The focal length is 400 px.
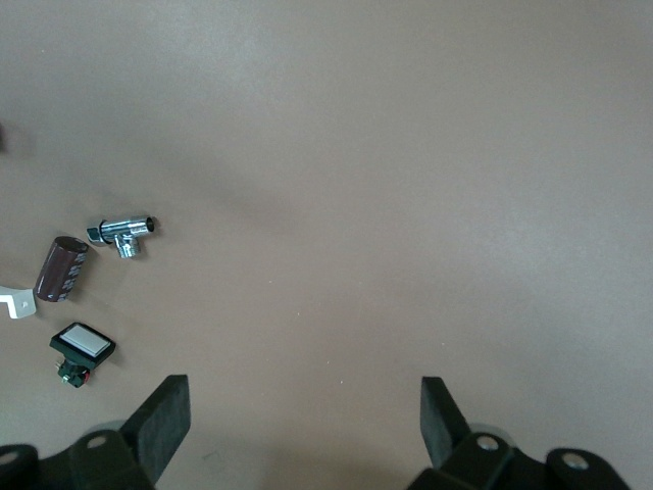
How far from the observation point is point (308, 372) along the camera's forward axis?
406 millimetres

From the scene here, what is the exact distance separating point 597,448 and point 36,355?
0.599 metres

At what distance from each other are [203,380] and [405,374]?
211 millimetres

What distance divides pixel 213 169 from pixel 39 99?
179mm

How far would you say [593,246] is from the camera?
1.179 feet

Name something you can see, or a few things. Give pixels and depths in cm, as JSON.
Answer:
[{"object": "chrome fitting", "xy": [122, 235], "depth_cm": 37.3}, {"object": "brown cylinder", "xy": [63, 270], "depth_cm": 37.8}, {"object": "small white-faced switch", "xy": [81, 347], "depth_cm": 38.9}]

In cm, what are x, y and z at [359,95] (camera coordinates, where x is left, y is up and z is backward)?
(-2.6, 13.6, -34.9)

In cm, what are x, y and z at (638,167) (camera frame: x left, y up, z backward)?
(-27.0, 7.1, -34.3)

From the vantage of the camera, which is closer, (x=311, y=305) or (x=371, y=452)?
(x=311, y=305)

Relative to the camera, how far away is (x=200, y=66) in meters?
0.354

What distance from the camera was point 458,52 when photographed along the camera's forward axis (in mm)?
336

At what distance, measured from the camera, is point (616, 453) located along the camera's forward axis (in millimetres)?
399

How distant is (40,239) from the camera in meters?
0.399

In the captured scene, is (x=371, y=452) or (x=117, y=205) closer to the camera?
(x=117, y=205)

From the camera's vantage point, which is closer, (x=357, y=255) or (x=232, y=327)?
(x=357, y=255)

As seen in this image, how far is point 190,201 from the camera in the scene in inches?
14.95

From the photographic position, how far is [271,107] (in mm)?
357

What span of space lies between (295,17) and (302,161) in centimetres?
12.2
